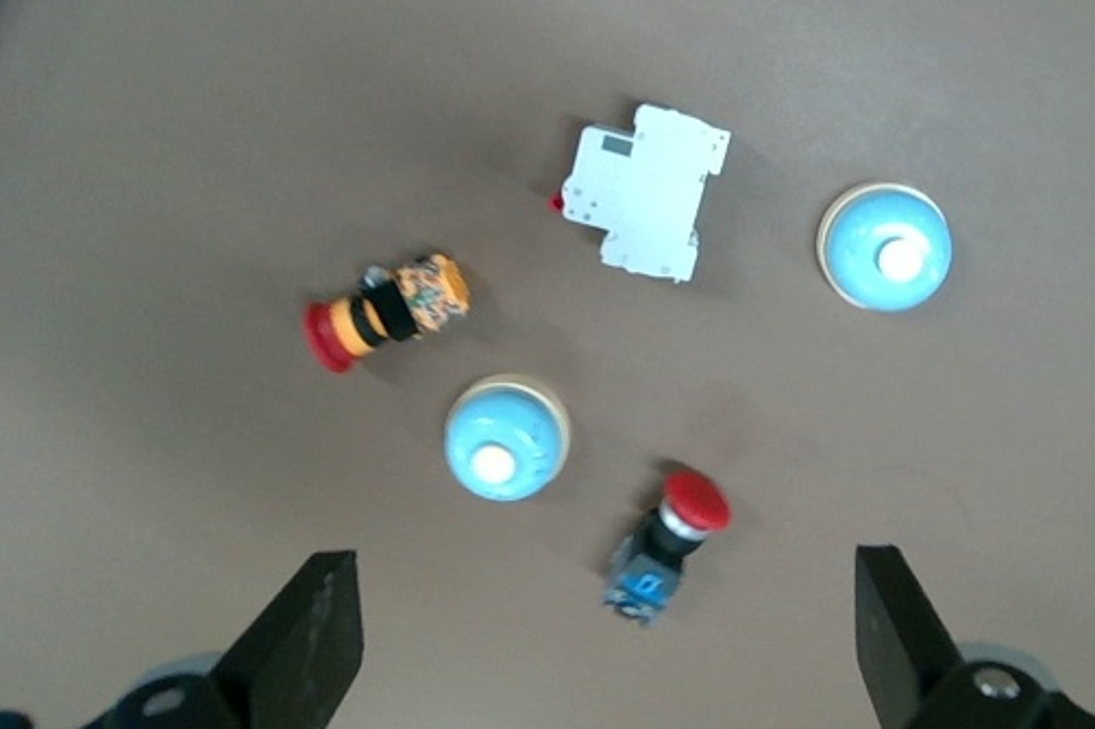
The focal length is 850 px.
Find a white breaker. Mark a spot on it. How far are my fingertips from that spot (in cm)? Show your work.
Where the fingertips would meet: pixel (606, 562), depth ≈ 16.4 cm
White breaker: pixel (647, 190), depth ≈ 39.0 cm
Ahead = object depth - fingertip depth = 39.0 - 16.4 = 22.6 cm
Right of the fingertips ≈ 0.4 cm
Down from the fingertips ≈ -9.0 cm
Straight-line distance = √(ahead² + right² + down²) = √(22.6² + 0.4² + (-9.0)²) = 24.3 cm
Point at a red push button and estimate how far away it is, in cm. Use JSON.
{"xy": [669, 545], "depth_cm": 42.7}
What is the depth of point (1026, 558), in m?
0.457
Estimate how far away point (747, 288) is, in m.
0.433
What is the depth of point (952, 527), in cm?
45.6
